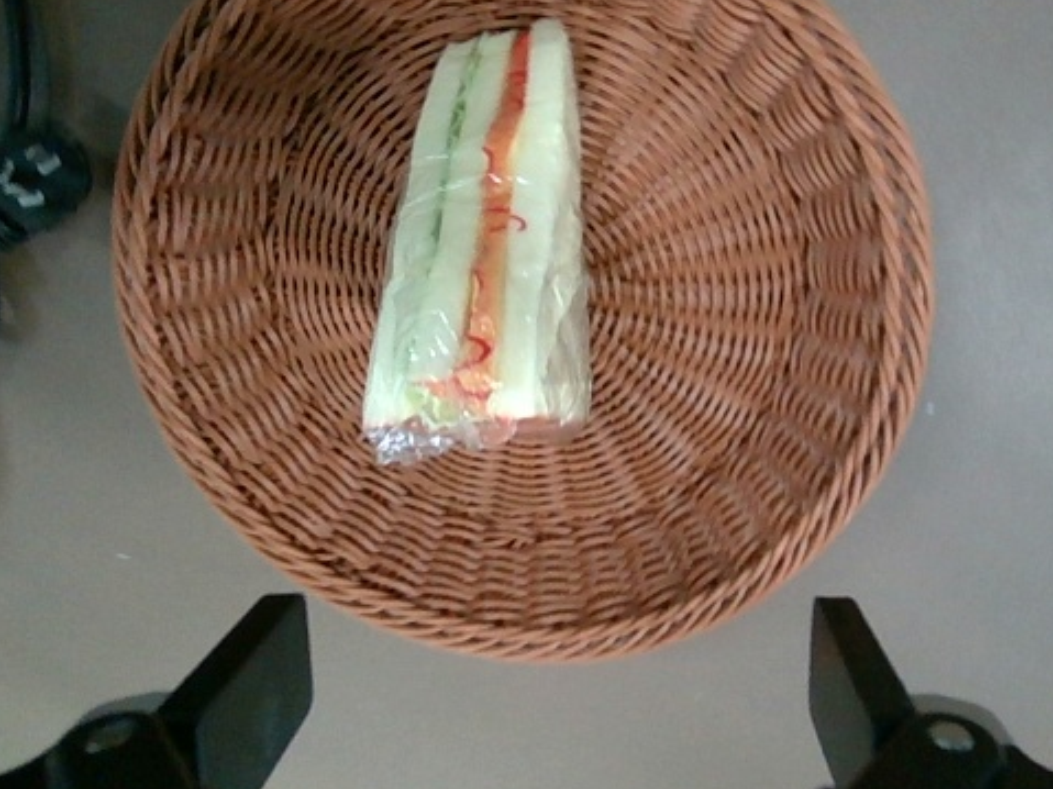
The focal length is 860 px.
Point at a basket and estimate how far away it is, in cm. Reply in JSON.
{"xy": [799, 236], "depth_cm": 33.0}
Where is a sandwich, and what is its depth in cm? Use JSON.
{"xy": [480, 249], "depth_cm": 25.2}
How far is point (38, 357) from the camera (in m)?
0.379
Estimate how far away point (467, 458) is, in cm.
36.4
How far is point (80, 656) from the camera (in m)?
0.429
